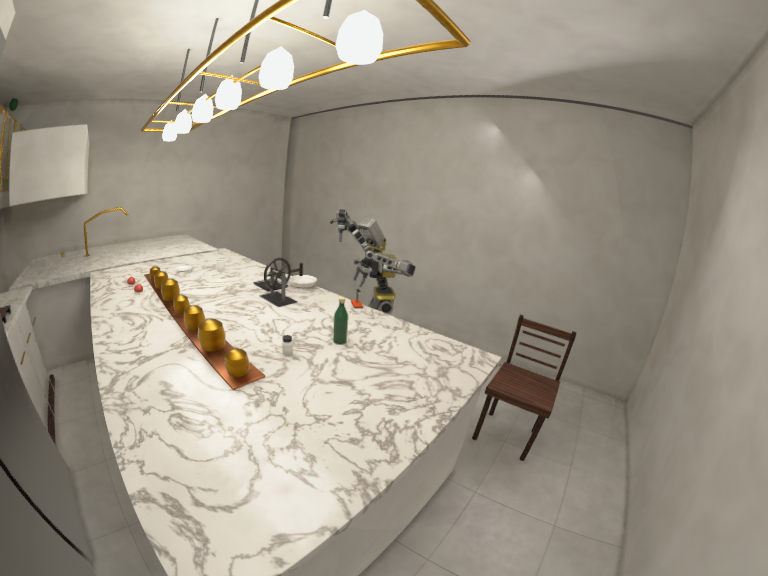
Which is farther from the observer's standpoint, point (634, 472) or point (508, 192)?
point (508, 192)

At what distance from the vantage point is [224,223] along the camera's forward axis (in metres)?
4.49

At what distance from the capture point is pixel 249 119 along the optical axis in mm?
4219

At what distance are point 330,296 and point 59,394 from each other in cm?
282.0

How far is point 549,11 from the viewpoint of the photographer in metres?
1.08

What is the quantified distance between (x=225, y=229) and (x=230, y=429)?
4.48m

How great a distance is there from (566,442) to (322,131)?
526.4 centimetres

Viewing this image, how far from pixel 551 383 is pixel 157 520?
2430 millimetres

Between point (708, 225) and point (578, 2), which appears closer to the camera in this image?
point (578, 2)

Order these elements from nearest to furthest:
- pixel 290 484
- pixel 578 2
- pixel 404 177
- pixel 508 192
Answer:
pixel 290 484 → pixel 578 2 → pixel 508 192 → pixel 404 177

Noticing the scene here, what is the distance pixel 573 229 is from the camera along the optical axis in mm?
2685

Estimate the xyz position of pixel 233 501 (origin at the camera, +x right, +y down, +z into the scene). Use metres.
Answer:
(-0.397, 0.563, 0.603)

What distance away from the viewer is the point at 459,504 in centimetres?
154.0

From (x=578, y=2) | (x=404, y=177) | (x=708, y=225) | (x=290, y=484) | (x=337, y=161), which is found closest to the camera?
(x=290, y=484)

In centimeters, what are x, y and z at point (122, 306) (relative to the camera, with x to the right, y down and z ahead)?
(-174.3, 12.3, 152.1)

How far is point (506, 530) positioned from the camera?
4.342 ft

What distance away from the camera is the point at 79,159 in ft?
5.46

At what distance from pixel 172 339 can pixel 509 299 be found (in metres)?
3.18

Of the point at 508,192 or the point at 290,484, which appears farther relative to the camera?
the point at 508,192

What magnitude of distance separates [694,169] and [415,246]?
11.126 feet

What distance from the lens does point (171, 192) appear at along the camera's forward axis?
142.01 inches

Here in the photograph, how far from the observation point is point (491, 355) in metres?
1.55

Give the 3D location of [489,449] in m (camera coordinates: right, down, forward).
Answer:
(0.803, 1.230, 2.020)
